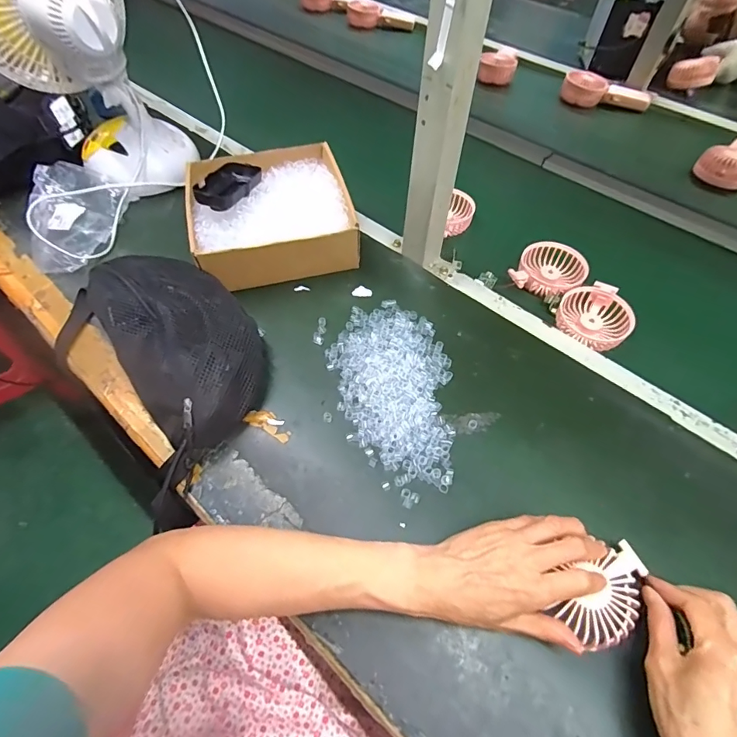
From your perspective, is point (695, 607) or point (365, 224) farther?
point (365, 224)

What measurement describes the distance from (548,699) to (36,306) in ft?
2.275

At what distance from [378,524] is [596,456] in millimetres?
238

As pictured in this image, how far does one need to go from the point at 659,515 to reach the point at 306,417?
0.367m

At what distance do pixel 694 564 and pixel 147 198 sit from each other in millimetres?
828

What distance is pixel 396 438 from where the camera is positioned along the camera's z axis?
446 millimetres

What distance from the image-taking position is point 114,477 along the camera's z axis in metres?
1.141

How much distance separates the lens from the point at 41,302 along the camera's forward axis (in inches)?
22.05

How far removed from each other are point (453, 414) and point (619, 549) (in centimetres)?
19.0

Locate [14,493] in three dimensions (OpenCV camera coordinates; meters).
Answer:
(-0.936, 0.331, 1.150)

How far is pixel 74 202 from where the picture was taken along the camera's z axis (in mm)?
650

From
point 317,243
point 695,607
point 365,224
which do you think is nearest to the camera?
point 695,607

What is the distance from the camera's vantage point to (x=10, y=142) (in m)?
0.665

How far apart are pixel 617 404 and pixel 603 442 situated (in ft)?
0.166

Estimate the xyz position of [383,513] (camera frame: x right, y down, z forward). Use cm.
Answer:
(1.4, 13.9, 41.5)

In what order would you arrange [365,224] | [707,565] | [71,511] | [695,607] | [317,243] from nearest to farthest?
[695,607]
[707,565]
[317,243]
[365,224]
[71,511]

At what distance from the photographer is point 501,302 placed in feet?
1.885

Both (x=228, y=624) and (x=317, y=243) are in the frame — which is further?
(x=317, y=243)

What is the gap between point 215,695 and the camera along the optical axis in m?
0.406

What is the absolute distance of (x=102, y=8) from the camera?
50.5 centimetres

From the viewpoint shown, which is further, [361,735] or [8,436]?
[8,436]

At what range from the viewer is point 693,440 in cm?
44.7

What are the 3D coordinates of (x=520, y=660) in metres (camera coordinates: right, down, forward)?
(0.124, 0.238, 0.355)
